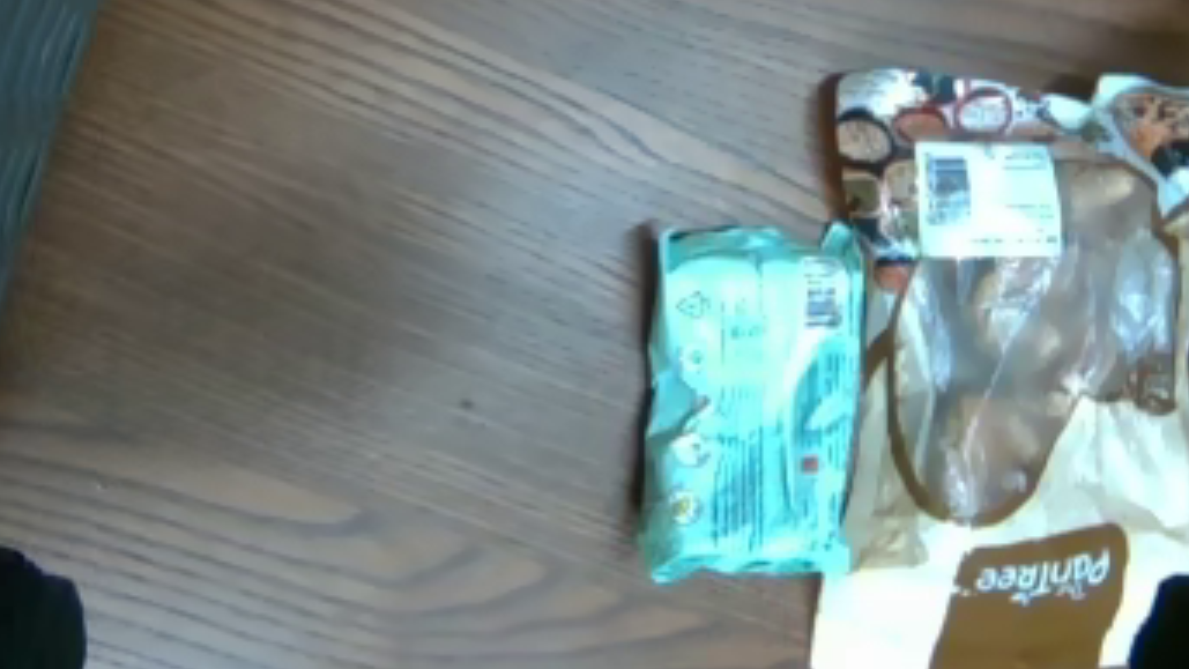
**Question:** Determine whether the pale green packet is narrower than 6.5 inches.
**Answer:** yes

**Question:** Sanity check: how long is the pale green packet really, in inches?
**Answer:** 4.5 inches

